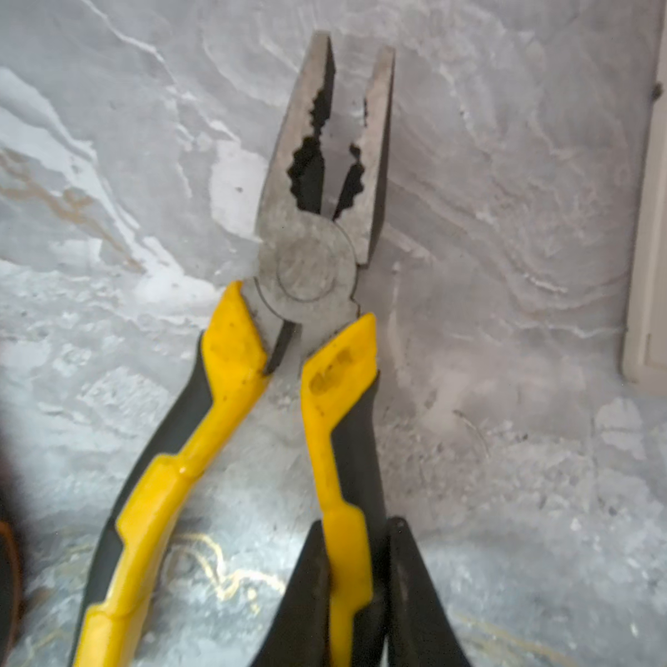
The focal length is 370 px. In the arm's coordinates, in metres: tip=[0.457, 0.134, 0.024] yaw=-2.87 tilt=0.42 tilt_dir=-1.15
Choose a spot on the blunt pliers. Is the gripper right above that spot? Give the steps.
Blunt pliers: pixel (362, 596)
Spot straight below the gripper: (364, 542)
Gap right in the picture ≈ 0.001 m
Gap up in the picture ≈ 0.004 m
Picture right, in the arm's axes = (cos(yaw), sin(yaw)) = (cos(-2.87), sin(-2.87)) = (-0.963, -0.268)
Picture up, in the arm's axes = (-sin(yaw), cos(yaw)) = (0.268, -0.963)
Move = gap right × picture right + gap up × picture up = 0.001 × (-0.963, -0.268) + 0.004 × (0.268, -0.963) = (0.000, -0.004) m
Goal = tip + move = (0.457, 0.134) + (0.000, -0.004) = (0.457, 0.130) m
Length of the move = √(0.000² + (-0.004)²) = 0.004 m
Lined up (within 0.02 m)? 0.004 < 0.02, so yes
